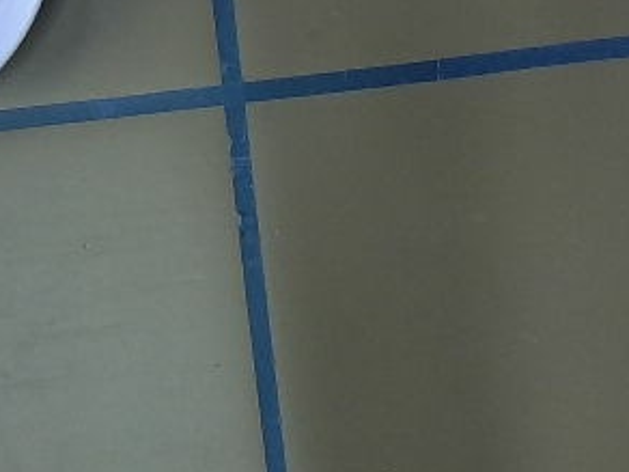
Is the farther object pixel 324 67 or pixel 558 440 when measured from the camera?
pixel 558 440

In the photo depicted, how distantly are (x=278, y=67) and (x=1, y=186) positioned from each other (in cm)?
14.4

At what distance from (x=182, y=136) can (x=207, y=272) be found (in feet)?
0.22

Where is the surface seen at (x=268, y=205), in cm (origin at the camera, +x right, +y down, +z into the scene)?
(-2.2, -1.5, 47.8)

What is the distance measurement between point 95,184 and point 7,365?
0.326 ft

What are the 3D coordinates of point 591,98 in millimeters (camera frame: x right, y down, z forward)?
(132, -66, 478)

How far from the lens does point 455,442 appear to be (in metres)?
0.50

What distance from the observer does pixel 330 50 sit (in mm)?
468

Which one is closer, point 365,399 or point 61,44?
point 61,44

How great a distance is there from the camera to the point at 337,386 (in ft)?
1.62

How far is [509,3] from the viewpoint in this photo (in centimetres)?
46.9

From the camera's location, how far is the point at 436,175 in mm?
480

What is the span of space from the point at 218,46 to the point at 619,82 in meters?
0.19

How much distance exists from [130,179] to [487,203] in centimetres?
17.2

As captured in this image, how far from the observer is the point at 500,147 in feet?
1.57

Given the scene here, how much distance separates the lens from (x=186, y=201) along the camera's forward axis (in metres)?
0.48

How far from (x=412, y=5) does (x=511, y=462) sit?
9.04 inches

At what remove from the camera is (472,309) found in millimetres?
492

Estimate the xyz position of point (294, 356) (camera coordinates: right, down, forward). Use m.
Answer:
(-0.010, 0.059, 0.491)

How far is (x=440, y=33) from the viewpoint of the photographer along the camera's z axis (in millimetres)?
470
